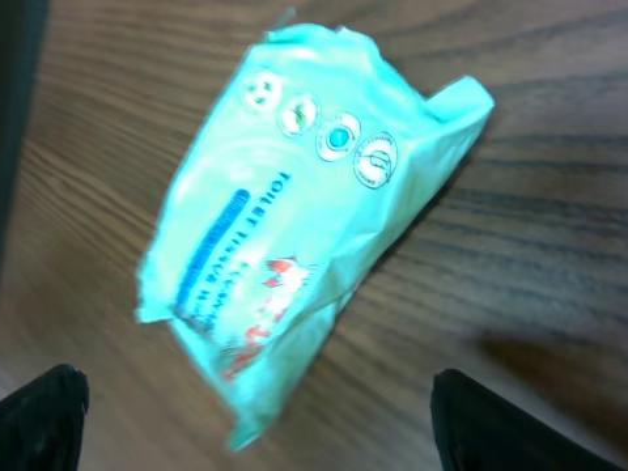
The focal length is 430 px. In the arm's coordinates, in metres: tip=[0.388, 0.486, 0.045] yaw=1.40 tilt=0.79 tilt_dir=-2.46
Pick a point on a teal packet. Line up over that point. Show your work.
Teal packet: pixel (326, 152)
Going straight down, the gripper lands at: (364, 351)
Offset right in the image ≈ 0.002 m
Offset up in the image ≈ 0.058 m
Image right, in the arm's axes = (cos(yaw), sin(yaw)) = (cos(1.40), sin(1.40)) = (0.170, 0.985)
Image up, in the arm's axes = (-sin(yaw), cos(yaw)) = (-0.985, 0.170)
Move = offset right × image right + offset up × image up = 0.002 × (0.170, 0.985) + 0.058 × (-0.985, 0.170) = (-0.057, 0.012) m
Target = tip + move = (0.388, 0.486) + (-0.057, 0.012) = (0.331, 0.498) m
Distance to move = √((-0.057)² + 0.012²) = 0.058 m
Lined up before moving (within 0.02 m)? 0.058 ≥ 0.02, so no
